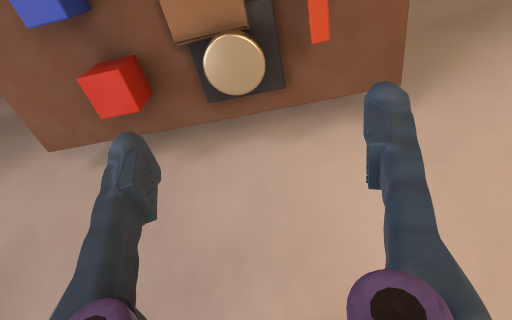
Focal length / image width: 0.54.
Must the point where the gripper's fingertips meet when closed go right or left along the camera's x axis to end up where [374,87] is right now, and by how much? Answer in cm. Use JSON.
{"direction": "right", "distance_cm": 4.9}

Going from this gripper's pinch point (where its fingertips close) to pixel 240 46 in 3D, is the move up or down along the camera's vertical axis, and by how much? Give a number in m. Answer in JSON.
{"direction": "up", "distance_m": 0.100}

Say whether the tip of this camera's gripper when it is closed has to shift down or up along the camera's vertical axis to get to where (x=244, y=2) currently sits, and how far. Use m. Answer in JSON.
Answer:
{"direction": "up", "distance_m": 0.148}

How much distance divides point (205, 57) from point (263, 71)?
0.061 m

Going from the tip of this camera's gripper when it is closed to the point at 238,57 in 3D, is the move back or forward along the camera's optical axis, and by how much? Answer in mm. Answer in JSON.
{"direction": "forward", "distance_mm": 151}

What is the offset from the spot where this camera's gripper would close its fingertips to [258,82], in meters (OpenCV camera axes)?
(0.004, -0.070, 0.167)

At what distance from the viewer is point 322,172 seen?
1.080ft

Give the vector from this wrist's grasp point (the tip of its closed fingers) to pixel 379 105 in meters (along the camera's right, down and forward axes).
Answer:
(0.049, -0.008, -0.027)

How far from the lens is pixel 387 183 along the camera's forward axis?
0.085m

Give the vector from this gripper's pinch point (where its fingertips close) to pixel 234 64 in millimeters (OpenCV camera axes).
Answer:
(-21, -86, 155)

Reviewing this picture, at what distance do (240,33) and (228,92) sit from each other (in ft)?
0.204

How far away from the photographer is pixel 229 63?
0.290m

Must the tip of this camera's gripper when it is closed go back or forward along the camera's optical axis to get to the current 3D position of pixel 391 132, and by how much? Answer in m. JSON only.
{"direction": "back", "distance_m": 0.040}

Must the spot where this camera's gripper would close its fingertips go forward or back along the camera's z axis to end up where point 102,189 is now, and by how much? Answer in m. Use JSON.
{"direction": "back", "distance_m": 0.025}

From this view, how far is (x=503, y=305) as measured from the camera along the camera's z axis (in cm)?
18.9

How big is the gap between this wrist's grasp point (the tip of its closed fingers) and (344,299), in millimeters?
158

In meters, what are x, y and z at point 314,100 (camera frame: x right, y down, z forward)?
(0.075, -0.076, 0.360)

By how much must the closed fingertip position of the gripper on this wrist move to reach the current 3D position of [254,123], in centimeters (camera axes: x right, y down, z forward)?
(-0.1, -4.6, 31.9)

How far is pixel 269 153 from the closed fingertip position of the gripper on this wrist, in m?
0.247

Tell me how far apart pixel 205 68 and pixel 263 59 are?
6.1 cm
